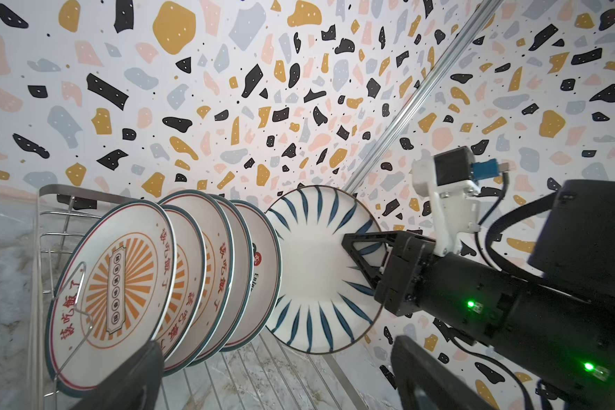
<question>Does the striped plate at x=311, y=268 have to be shifted right or left in the frame to come in line with the gripper?</question>
<answer>left</answer>
<question>From the camera's view, does the racked plates at x=119, y=275 sit left or right of the gripper?</question>
<answer>left</answer>
<question>So if the arm pushes the gripper 25 cm forward, do the fingertips end up past the striped plate at x=311, y=268 or not?</question>
<answer>yes</answer>
